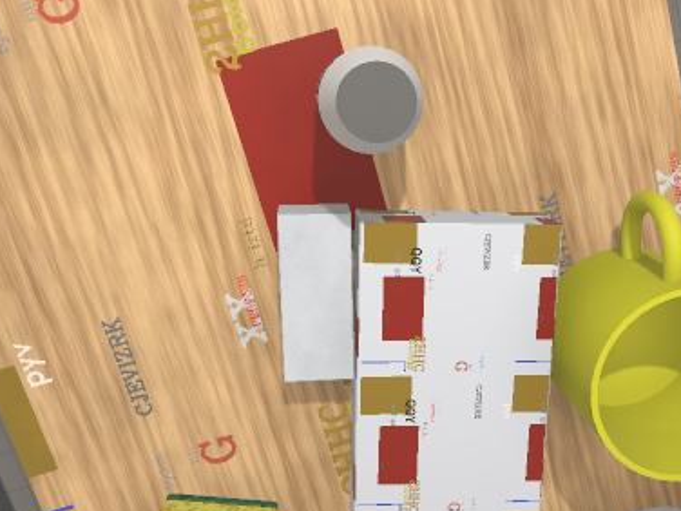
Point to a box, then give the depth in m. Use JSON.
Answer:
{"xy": [451, 372], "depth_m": 0.398}

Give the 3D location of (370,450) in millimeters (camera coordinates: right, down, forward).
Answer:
(15, 96, 404)

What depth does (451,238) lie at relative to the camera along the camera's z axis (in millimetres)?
384

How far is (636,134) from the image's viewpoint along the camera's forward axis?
0.42 metres

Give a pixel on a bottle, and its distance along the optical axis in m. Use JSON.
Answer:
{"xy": [370, 98], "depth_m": 0.310}

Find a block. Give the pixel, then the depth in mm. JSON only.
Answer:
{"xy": [316, 292], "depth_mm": 394}

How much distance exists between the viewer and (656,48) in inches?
16.06

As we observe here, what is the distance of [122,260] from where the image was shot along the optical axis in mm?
420

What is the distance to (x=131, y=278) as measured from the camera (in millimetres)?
422

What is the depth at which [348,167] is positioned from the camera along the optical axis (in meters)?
0.41

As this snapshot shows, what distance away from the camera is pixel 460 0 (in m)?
0.40

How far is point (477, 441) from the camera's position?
406 millimetres

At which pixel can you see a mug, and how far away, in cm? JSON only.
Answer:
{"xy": [671, 359], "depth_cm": 43.8}

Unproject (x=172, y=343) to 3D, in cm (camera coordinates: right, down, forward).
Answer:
(-8.5, 4.5, 43.0)
